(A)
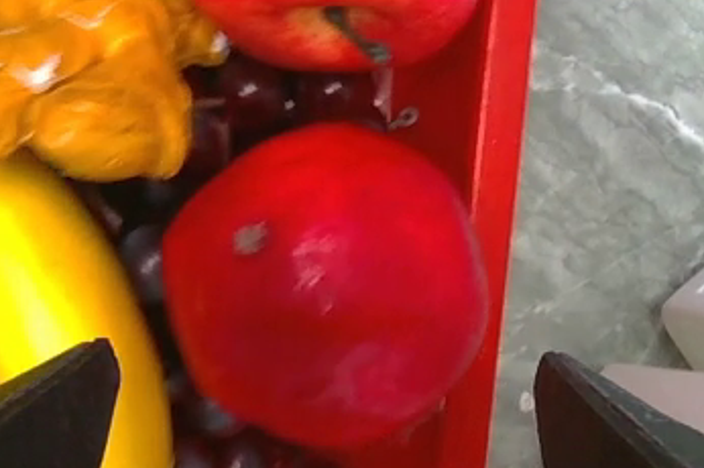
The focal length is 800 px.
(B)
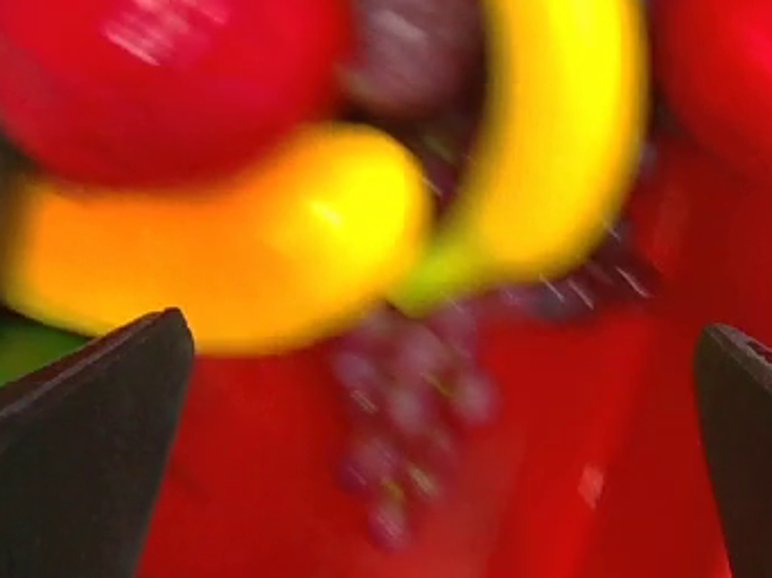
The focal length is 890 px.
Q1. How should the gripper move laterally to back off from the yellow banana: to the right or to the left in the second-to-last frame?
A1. Right

